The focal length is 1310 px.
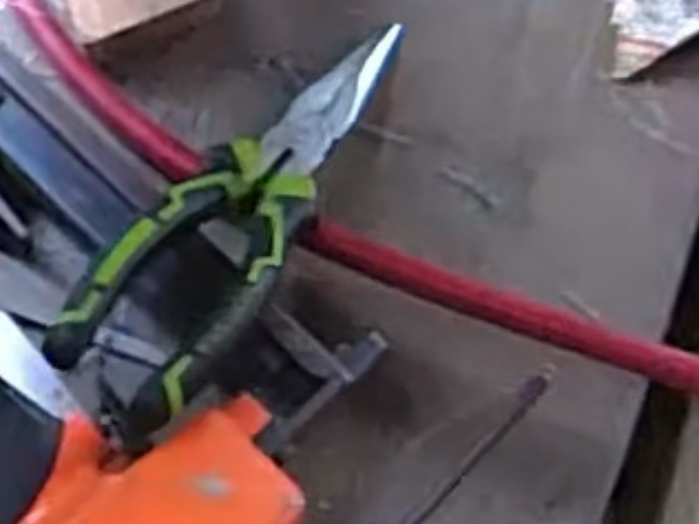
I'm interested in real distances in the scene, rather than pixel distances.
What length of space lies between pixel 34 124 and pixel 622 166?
8.60 inches

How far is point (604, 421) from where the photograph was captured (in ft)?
1.536

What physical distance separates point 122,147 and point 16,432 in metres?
0.120

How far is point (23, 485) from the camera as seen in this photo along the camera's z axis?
1.307ft

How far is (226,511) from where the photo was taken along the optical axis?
39.3 centimetres

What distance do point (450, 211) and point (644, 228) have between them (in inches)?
2.78

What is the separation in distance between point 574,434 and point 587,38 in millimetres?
156

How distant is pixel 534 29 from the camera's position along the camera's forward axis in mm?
518

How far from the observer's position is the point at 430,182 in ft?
1.628

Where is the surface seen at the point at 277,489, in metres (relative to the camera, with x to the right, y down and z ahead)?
(-0.022, 0.070, 0.402)

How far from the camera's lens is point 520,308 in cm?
46.2

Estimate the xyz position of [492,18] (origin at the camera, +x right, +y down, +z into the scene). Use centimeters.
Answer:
(5.5, -9.5, 51.8)

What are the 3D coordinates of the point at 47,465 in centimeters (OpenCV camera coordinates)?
(-9.4, 6.3, 40.2)

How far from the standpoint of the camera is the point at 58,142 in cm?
46.2

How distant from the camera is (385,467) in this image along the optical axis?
0.457 metres

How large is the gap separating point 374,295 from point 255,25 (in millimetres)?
121

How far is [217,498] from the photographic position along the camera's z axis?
1.296ft
